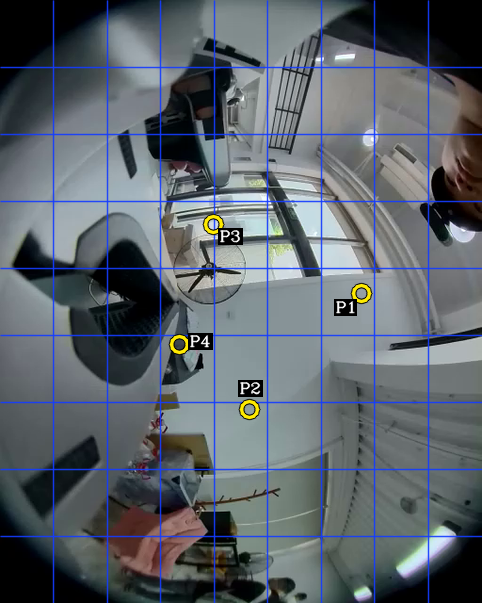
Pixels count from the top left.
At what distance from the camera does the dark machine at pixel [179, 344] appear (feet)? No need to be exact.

4 feet

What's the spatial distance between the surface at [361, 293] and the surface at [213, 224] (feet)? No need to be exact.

12 feet

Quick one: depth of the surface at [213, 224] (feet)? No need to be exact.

11 feet

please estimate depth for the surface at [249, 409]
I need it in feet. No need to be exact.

6 feet

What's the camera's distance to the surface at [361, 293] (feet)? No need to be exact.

7 feet

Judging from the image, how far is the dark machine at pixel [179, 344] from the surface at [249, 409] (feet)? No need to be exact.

5 feet

